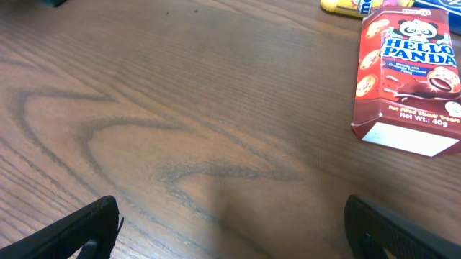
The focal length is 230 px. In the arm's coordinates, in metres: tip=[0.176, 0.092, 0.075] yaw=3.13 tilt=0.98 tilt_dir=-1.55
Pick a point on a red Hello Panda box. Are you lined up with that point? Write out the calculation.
Red Hello Panda box: pixel (407, 107)
Where the gripper would land if lowered straight down: (234, 239)
Gap right in the image ≈ 0.130 m
Gap up in the image ≈ 0.085 m
Image right, in the arm's axes = (cos(yaw), sin(yaw)) = (cos(3.13), sin(3.13)) = (-1.000, 0.012)
Image up, in the arm's axes = (-sin(yaw), cos(yaw)) = (-0.012, -1.000)
Move = gap right × image right + gap up × image up = 0.130 × (-1.000, 0.012) + 0.085 × (-0.012, -1.000) = (-0.131, -0.083) m
New position = tip + move = (0.176, 0.092) + (-0.131, -0.083) = (0.045, 0.009) m
Distance to move = √((-0.131)² + (-0.083)²) = 0.155 m
Lined up (within 0.02 m)? 0.155 ≥ 0.02, so no
